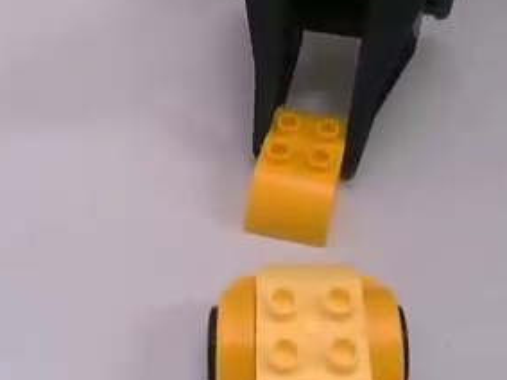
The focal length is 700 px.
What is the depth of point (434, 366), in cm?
23.4
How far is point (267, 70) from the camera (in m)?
0.284
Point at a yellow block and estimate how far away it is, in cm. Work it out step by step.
Pixel: (310, 305)
Endpoints: (256, 328), (366, 325)
Span in pixels = √((366 - 256)² + (328 - 325)²) = 110 px
Actual span ≈ 3.1 cm
Depth = focal length · actual span / span in pixels = 700 · 3.1 / 110 = 19.7 cm
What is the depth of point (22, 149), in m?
0.301
